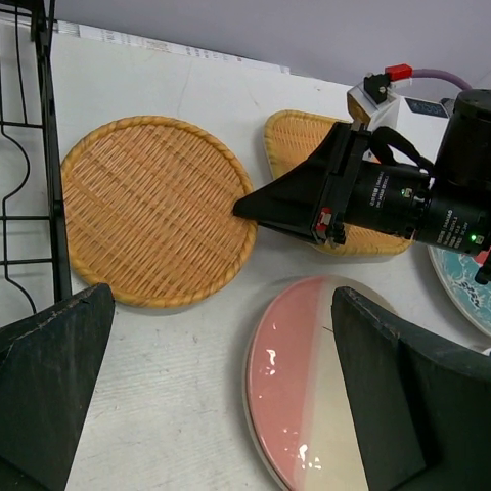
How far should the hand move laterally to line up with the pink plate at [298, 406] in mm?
Right by 58 mm.
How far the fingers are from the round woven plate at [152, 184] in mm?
About 243 mm.
